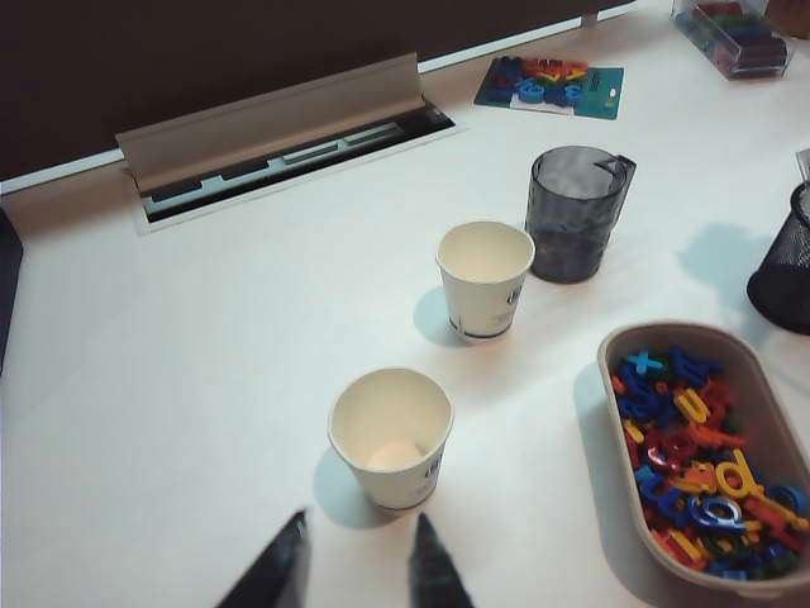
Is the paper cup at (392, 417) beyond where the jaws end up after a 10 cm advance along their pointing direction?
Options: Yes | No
Yes
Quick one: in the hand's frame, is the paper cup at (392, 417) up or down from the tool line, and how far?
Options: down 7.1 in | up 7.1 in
down 7.1 in
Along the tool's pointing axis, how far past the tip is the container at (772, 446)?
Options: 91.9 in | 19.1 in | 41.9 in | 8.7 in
8.7 in
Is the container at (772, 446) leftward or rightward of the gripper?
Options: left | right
right
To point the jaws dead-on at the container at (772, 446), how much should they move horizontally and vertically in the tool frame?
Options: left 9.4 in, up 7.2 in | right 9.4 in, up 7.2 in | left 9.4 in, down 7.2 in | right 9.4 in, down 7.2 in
right 9.4 in, down 7.2 in
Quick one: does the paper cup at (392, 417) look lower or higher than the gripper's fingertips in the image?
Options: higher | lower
higher
